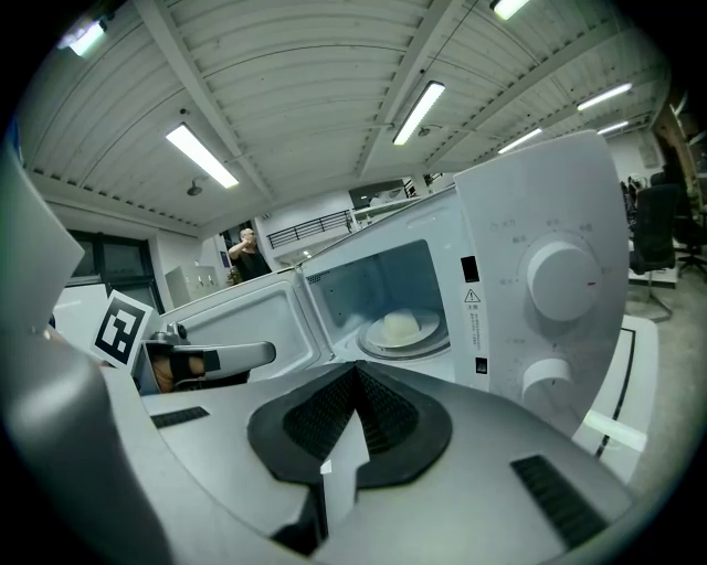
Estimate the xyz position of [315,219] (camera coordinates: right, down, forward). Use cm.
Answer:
(-102.6, -156.5, 401.0)

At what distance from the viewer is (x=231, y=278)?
11.393 feet

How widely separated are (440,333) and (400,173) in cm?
415.7

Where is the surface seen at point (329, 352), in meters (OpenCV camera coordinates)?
(-0.063, 0.172, 0.381)

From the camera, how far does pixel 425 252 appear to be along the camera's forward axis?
1.341ft

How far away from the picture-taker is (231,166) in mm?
1751

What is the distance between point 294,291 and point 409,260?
0.31 metres

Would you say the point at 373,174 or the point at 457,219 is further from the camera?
the point at 373,174

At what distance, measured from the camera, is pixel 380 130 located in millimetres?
1966

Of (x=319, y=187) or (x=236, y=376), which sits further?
(x=319, y=187)

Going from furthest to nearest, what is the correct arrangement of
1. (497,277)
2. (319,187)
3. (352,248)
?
(319,187) > (352,248) > (497,277)

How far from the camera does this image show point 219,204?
247.9 cm

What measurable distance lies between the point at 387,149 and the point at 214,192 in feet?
10.35

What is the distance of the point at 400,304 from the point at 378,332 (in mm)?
194

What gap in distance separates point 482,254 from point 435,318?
0.27 m

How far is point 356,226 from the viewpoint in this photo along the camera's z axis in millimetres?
2980

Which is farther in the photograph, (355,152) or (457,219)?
(355,152)

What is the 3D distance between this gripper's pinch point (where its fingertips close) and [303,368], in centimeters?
29.4

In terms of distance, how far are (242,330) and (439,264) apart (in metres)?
0.35

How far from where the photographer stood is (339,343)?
0.39 m

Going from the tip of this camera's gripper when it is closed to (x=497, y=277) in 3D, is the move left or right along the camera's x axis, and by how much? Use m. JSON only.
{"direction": "right", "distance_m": 0.094}

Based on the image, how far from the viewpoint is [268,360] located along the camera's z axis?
16.1cm

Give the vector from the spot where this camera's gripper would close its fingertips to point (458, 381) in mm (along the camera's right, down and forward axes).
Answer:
(129, 66, 56)

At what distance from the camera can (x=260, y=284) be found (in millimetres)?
306

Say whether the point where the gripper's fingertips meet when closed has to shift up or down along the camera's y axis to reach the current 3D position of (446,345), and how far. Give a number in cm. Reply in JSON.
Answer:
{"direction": "down", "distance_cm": 5.0}

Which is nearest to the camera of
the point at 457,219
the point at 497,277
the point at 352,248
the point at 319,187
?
the point at 497,277

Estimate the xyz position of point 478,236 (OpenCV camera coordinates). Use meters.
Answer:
(0.074, -0.027, 0.086)
